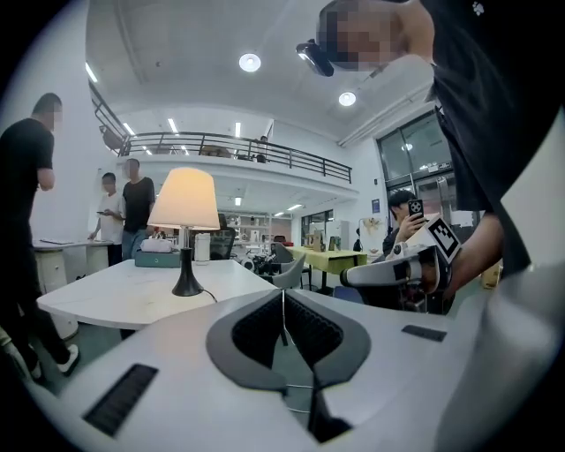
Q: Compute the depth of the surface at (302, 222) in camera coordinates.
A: approximately 6.22 m
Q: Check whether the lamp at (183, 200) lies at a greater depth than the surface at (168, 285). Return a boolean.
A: false
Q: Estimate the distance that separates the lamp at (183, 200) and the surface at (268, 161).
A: approximately 3.79 m
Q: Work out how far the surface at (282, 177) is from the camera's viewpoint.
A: approximately 3.52 m
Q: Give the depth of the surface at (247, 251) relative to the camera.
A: approximately 3.48 m
